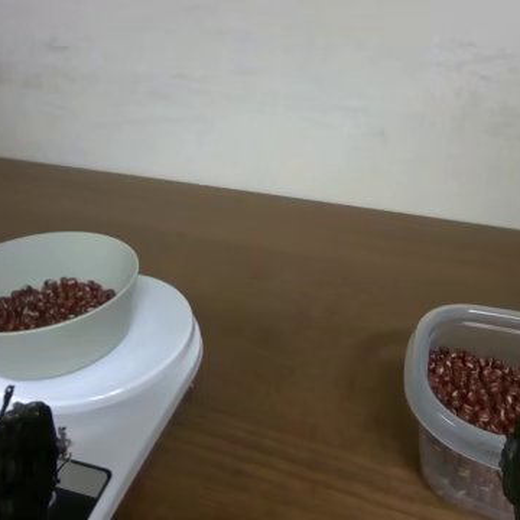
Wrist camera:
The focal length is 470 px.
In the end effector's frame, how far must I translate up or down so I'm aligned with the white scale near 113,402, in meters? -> Down by 0.126 m.
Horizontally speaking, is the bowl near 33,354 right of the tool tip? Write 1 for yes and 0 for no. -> 0
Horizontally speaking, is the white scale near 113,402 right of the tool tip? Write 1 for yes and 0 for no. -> 0
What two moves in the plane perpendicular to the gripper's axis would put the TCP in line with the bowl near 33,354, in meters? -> Left by 0.144 m, down by 0.087 m.
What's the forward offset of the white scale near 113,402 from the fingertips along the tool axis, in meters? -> 0.149 m.
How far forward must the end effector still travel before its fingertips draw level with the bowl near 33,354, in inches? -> 5.6 in.
